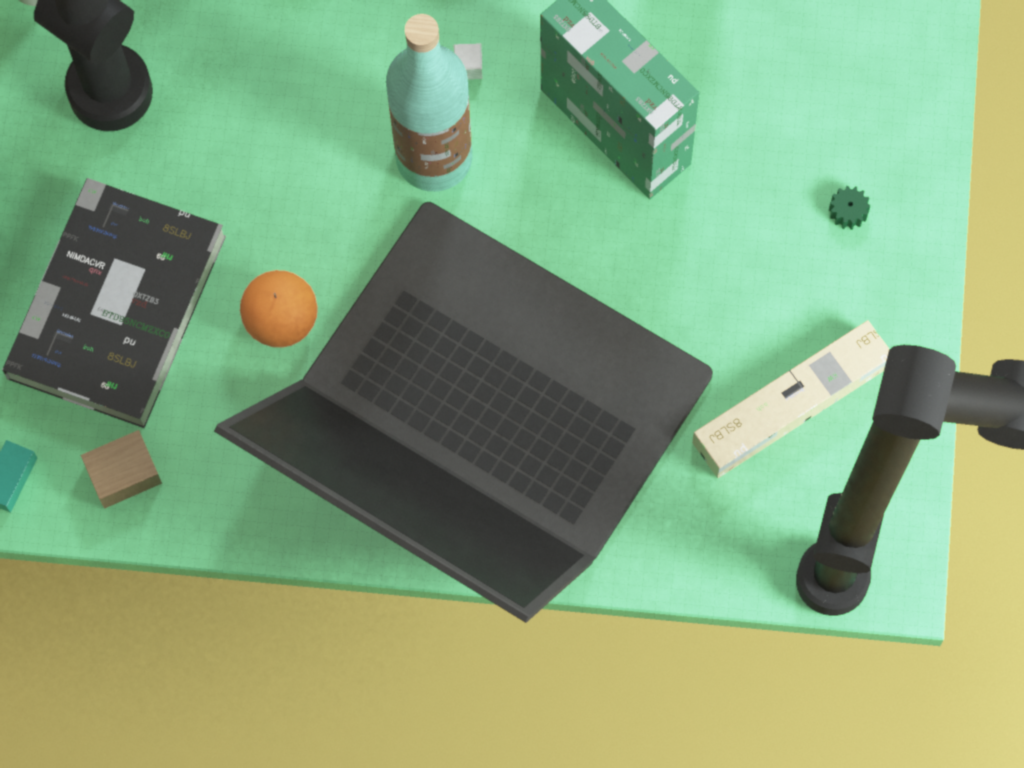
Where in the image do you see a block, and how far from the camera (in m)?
(14, 472), 2.907 m

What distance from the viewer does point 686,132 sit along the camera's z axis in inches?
114.90

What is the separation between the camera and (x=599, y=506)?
290.2cm

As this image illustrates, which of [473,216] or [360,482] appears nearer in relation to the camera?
[360,482]

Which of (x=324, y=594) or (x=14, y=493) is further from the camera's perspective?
(x=324, y=594)

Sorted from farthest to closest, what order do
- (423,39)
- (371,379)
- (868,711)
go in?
(868,711)
(371,379)
(423,39)

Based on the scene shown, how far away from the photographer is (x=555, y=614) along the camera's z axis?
12.391 feet

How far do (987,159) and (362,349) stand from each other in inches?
50.33

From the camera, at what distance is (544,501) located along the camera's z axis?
2904mm

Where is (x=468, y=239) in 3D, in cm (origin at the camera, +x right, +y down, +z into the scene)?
(-4.2, -14.0, 298.5)

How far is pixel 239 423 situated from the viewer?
277.9cm

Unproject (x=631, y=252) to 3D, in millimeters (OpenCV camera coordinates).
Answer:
(116, -128, 2992)

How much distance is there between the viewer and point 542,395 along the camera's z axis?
2.936 m

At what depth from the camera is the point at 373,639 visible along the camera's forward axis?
12.369 feet

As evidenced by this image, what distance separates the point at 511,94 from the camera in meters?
3.044

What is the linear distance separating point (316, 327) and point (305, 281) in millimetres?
54

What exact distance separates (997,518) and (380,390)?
1143 millimetres

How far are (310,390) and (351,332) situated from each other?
7.3 cm

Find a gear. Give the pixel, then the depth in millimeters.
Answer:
(849, 207), 2982 millimeters
